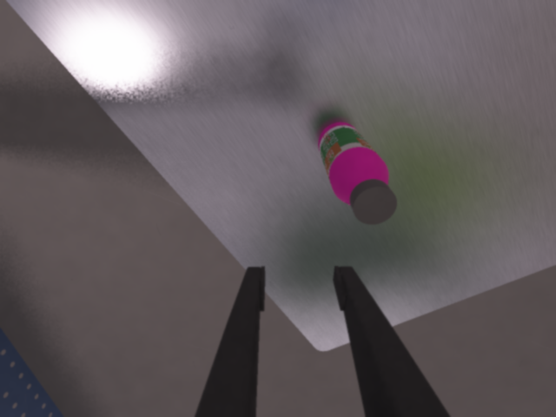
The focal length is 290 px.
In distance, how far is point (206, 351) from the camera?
522mm

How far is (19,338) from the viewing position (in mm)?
511

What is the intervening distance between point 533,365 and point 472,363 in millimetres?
111

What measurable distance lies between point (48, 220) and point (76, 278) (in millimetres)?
102

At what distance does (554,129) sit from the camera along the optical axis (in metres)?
0.32

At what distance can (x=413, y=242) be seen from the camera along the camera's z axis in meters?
0.40

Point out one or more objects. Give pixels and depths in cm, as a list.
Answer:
- bottle (357,173): 22.0 cm

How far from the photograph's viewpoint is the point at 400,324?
1.580ft

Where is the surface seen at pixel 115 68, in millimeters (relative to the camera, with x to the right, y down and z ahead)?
(-165, -143, 300)

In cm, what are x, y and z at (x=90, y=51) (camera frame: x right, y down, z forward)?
(-18.6, -15.6, 29.3)

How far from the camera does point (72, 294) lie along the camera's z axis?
45.7 centimetres

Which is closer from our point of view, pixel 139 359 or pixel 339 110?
pixel 339 110

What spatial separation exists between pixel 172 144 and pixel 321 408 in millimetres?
594

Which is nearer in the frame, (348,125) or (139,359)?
(348,125)

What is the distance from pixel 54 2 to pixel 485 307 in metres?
0.66

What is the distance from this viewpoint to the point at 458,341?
1.643ft

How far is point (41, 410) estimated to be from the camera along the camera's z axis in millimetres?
577

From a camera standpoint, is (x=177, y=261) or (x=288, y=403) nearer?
(x=177, y=261)
